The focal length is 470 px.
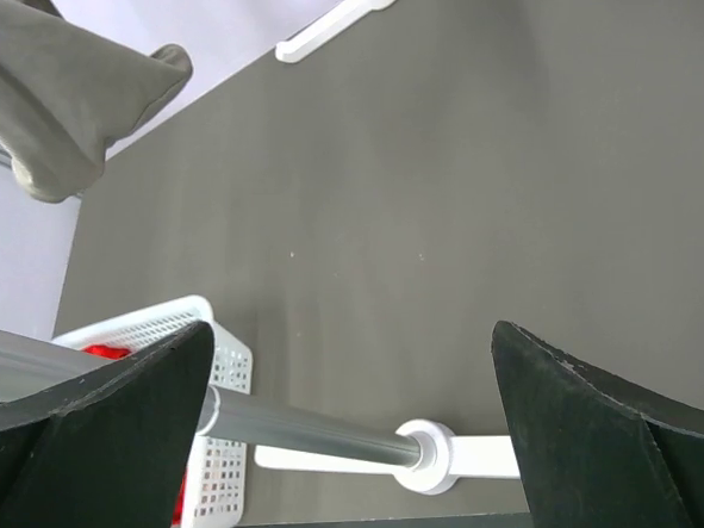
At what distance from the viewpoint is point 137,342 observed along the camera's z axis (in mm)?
597

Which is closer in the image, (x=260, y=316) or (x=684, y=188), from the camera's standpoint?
(x=684, y=188)

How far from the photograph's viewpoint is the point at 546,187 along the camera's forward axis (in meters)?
0.434

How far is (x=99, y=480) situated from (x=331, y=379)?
1.378ft

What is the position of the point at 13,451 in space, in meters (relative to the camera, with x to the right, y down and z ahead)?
(-0.046, 0.026, 0.064)

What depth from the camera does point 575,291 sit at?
0.388m

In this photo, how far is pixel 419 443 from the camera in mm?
383

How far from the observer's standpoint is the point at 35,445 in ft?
0.224

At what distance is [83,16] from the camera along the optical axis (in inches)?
28.37

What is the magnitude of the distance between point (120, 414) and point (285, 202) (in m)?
0.558

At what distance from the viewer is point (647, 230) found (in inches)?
14.66

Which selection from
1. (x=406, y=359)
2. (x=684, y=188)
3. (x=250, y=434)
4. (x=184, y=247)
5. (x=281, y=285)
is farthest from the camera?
(x=184, y=247)

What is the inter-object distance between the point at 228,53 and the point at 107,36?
0.612ft

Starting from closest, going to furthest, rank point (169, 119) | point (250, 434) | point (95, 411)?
point (95, 411)
point (250, 434)
point (169, 119)

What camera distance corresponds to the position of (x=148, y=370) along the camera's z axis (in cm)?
10.4

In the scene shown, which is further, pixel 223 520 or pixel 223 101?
pixel 223 101

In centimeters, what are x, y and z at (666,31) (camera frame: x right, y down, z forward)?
(29.0, -21.4, 42.0)

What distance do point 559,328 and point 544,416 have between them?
30.8cm

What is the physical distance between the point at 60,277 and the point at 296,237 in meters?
0.697

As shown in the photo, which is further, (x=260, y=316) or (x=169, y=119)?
(x=169, y=119)

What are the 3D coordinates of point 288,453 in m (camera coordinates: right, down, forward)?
(-0.066, 0.197, 0.484)

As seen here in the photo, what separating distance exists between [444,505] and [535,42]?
18.59 inches

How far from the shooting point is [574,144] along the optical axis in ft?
1.420
